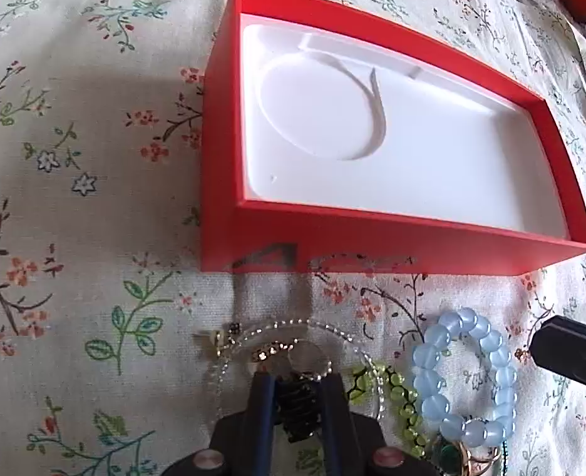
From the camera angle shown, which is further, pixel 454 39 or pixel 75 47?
pixel 454 39

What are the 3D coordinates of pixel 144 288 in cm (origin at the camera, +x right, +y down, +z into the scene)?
(-5.2, 1.7, 12.7)

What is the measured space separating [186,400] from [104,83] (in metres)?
0.13

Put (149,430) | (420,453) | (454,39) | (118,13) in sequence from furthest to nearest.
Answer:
1. (454,39)
2. (118,13)
3. (420,453)
4. (149,430)

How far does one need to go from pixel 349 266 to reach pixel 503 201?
8.1 centimetres

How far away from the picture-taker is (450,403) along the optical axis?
0.492 feet

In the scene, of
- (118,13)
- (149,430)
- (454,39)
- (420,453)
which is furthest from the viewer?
(454,39)

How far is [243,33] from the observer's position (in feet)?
0.40

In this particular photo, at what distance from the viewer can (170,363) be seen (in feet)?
0.40

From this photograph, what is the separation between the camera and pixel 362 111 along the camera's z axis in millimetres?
144

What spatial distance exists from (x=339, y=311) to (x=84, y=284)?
0.311ft

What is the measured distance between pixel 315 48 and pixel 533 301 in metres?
0.18

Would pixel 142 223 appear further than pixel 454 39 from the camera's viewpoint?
No

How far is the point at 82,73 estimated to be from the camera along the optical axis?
0.461 ft

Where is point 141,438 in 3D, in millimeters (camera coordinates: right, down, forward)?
(-51, 65, 108)

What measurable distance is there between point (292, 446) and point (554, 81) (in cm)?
48.9

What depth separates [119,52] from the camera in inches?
5.90

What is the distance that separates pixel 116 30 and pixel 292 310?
0.507ft

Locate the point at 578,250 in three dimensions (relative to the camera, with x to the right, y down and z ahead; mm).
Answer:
(134, 1, 146)

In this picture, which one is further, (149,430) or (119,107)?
(119,107)

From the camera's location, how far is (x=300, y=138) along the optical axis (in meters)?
0.13

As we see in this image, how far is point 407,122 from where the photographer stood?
0.493 ft

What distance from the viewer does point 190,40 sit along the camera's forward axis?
6.59 inches
